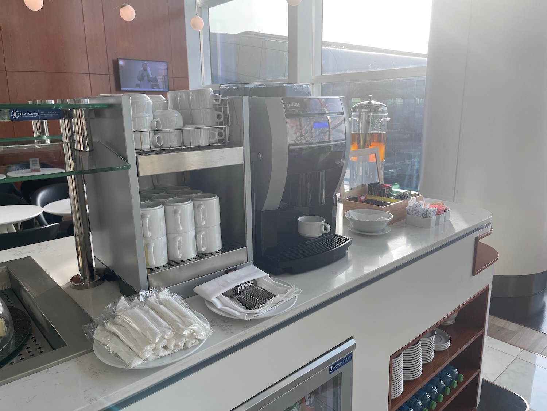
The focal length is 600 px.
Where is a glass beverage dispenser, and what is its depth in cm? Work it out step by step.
Location: (366, 139)
Endpoints: (363, 183), (371, 96)
Size in the image = √((371 - 363)² + (183 - 96)²) = 87 px
Real size ≈ 40.8 cm
Depth = focal length × real size / size in the image = 600 × 40.8 / 87 = 281.4 cm
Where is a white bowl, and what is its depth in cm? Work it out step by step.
Location: (368, 215)
Endpoints: (345, 217), (390, 221)
Size in the image = √((390 - 345)² + (221 - 217)²) = 45 px
Real size ≈ 16.8 cm
Depth = focal length × real size / size in the image = 600 × 16.8 / 45 = 224.0 cm
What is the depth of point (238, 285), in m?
1.689
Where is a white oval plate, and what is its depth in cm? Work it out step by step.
Location: (152, 364)
Endpoints: (98, 358), (200, 346)
Size in the image = √((200 - 98)² + (358 - 346)²) = 103 px
Real size ≈ 24.0 cm
Depth = focal length × real size / size in the image = 600 × 24.0 / 103 = 139.8 cm
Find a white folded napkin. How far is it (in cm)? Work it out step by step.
Location: (239, 278)
Endpoints: (196, 291), (301, 290)
Size in the image = √((301 - 196)² + (291 - 290)²) = 105 px
Real size ≈ 29.3 cm
Depth = focal length × real size / size in the image = 600 × 29.3 / 105 = 167.4 cm
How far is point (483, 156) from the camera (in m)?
3.798
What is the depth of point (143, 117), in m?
1.614
